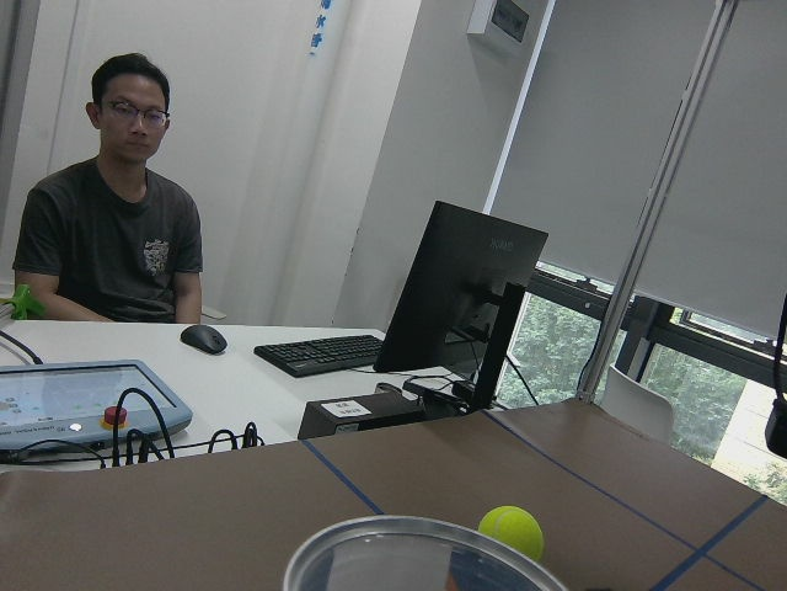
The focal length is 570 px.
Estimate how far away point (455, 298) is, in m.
1.082
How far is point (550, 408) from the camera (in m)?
1.179
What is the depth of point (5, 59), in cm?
41.0
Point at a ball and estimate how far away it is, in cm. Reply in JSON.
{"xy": [512, 526], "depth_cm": 58.8}
